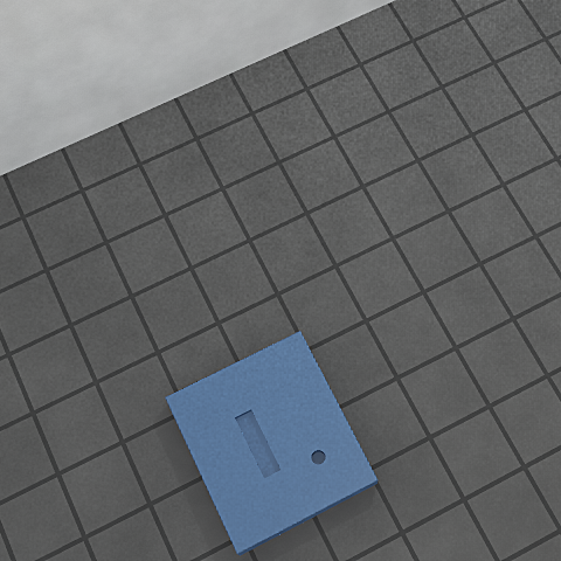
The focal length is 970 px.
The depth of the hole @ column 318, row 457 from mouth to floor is 0.8 cm.
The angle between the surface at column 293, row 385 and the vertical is 90°.
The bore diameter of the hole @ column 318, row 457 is 1.0 cm.
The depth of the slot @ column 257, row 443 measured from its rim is 0.5 cm.
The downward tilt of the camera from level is 70°.
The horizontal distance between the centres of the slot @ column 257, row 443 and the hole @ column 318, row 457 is 4.3 cm.
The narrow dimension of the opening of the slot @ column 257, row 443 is 1.3 cm.
